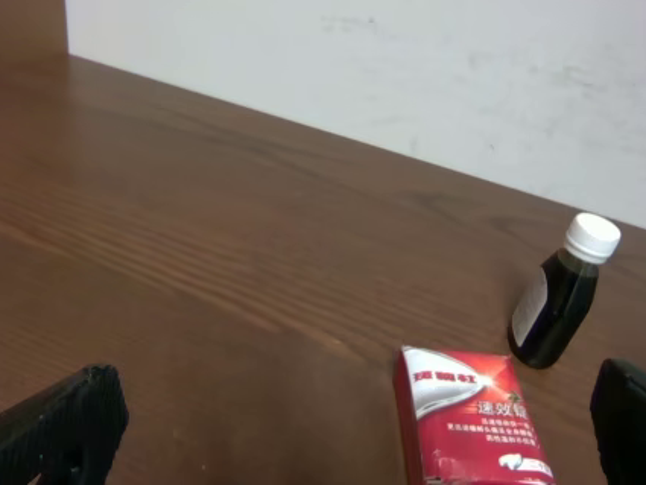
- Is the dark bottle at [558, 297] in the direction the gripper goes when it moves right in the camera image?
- yes
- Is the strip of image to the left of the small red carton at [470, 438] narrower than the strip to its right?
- no
